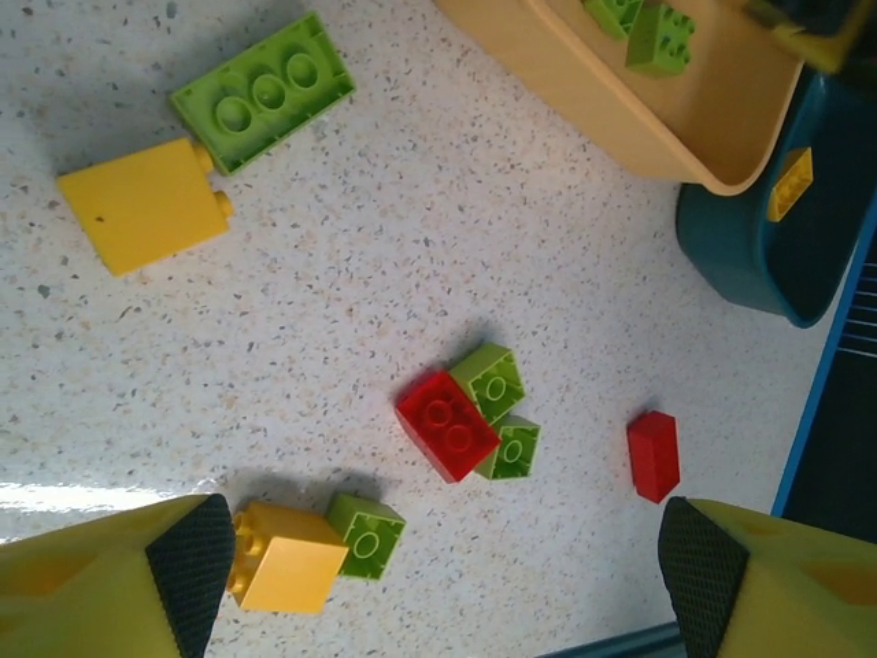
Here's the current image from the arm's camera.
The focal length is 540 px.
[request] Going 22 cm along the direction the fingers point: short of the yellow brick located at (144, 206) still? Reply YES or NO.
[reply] NO
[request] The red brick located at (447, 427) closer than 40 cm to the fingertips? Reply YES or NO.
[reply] YES
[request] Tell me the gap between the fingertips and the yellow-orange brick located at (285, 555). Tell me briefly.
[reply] 14.9 cm away.
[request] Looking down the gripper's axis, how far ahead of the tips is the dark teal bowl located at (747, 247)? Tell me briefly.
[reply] Approximately 25.8 cm.
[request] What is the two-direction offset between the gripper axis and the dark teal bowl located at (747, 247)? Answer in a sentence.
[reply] The sideways and vertical offset from the gripper's axis to the dark teal bowl located at (747, 247) is 19.0 cm to the right and 3.4 cm down.
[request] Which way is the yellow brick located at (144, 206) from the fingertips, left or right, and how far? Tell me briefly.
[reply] 9.3 cm to the left or so.
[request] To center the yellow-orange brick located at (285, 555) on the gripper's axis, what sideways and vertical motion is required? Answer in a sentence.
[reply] You'd move 6.5 cm to the left and 10.7 cm down.
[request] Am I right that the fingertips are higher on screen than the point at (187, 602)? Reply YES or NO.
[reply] YES.
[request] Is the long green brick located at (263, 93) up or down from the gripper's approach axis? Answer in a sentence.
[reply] In the gripper's own frame, pointing straight at the long green brick located at (263, 93) requires the gripper to move up.
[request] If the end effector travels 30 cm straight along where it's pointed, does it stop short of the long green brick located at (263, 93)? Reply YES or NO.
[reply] NO
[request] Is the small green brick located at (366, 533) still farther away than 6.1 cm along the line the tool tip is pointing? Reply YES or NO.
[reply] YES
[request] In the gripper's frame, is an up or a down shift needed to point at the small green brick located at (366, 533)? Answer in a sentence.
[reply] In the gripper's own frame, pointing straight at the small green brick located at (366, 533) requires the gripper to move down.
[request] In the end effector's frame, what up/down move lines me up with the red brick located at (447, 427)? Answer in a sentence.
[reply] The gripper's vertical error to the red brick located at (447, 427), expressed in its own frame, is 9.4 cm down.
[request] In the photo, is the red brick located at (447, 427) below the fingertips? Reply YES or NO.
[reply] NO.
